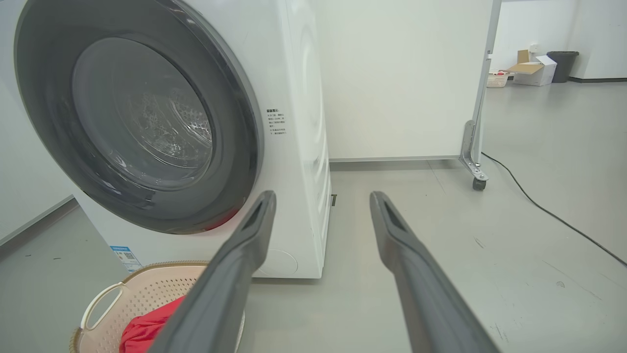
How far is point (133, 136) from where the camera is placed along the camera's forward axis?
19.71 inches

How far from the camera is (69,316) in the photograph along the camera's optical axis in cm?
63.6

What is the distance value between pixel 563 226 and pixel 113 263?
145.6cm

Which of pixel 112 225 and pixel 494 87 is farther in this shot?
pixel 494 87

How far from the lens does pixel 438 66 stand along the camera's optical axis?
82.6 centimetres

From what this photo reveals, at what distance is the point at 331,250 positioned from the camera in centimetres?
74.5

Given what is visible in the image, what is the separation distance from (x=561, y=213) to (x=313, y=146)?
32.88 inches

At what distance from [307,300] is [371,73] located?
799 mm

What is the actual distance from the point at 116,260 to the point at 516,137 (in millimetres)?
1925

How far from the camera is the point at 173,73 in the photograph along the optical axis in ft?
1.23

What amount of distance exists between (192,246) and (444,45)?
0.99 meters

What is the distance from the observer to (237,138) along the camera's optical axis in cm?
40.4

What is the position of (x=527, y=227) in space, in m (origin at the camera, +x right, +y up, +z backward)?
(0.658, -0.096, -0.711)

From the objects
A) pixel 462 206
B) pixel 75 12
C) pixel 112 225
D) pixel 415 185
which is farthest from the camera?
pixel 415 185

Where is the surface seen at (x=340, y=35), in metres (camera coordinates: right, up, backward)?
(0.095, 0.559, -0.822)

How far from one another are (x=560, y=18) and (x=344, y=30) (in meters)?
2.87

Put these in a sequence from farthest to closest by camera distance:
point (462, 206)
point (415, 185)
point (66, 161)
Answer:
point (415, 185)
point (462, 206)
point (66, 161)

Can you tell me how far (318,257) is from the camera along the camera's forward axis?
59.9 cm

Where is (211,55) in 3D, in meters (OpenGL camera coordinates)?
(-0.144, 0.198, -0.334)

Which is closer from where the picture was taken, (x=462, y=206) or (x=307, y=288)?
(x=307, y=288)

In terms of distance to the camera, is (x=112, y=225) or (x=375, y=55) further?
(x=375, y=55)

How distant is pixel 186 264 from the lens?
56.5cm

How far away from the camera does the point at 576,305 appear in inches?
19.53
